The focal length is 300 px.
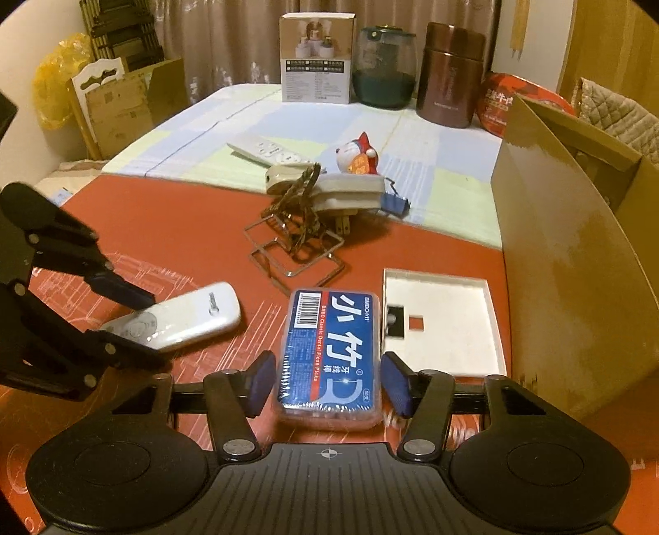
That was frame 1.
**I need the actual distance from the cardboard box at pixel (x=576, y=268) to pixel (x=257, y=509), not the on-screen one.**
17.0 cm

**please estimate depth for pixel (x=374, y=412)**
12.6 cm

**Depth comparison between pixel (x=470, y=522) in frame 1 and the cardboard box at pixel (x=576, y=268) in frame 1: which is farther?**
the cardboard box at pixel (x=576, y=268) in frame 1

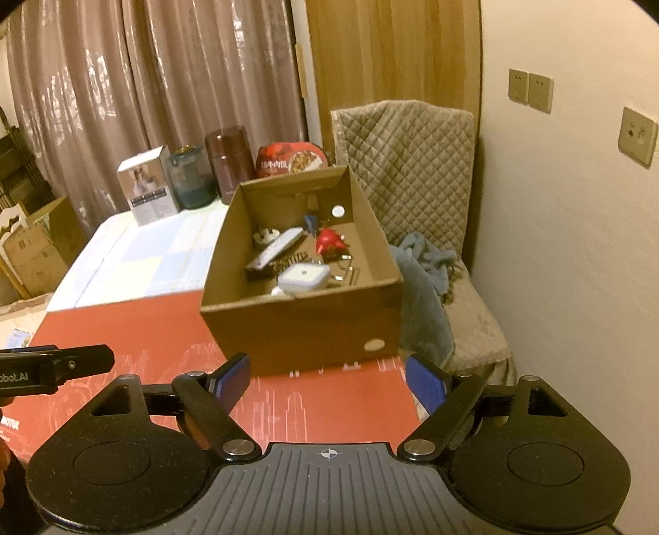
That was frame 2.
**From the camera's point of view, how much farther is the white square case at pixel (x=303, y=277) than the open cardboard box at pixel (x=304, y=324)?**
11.1 cm

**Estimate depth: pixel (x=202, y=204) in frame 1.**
30.9 cm

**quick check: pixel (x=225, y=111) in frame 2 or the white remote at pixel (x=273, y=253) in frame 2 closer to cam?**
the white remote at pixel (x=273, y=253) in frame 2

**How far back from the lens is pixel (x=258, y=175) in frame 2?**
77.7 cm

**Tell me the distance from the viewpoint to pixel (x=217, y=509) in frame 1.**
3.9 cm

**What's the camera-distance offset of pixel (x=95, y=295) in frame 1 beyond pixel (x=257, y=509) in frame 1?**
18.3 cm

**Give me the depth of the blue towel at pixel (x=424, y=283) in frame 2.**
76.7 cm

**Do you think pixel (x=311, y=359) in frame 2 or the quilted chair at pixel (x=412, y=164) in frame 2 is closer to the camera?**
pixel (x=311, y=359) in frame 2

